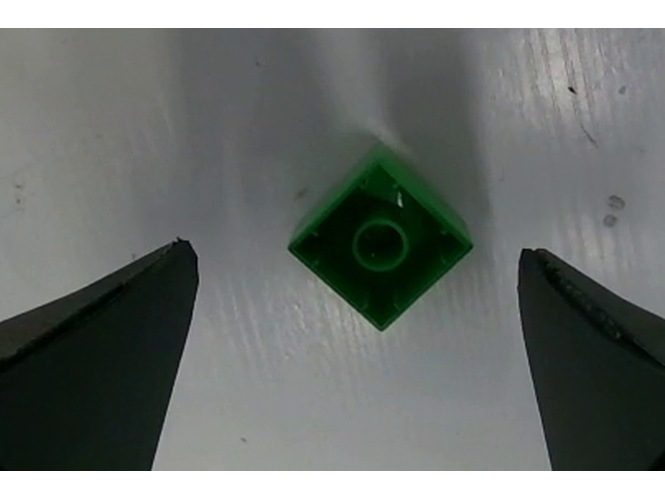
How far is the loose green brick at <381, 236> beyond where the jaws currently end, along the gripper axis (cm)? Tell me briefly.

Estimated 1.0cm.

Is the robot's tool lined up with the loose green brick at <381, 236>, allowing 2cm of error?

Yes

